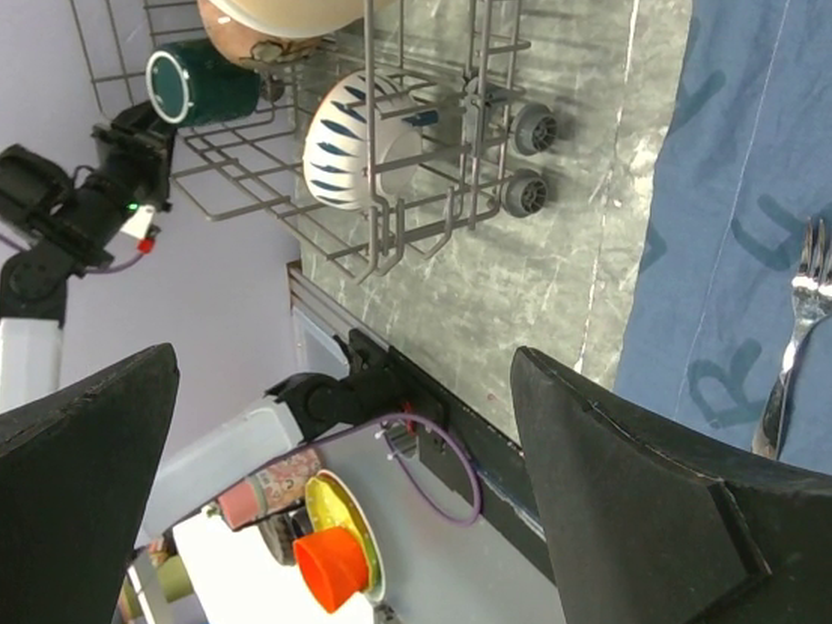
The separation between the fingertips and the tan bowl at (x=245, y=47) measures 0.444 m.
The separation between the fingertips and the metal fork measures 0.276 m.
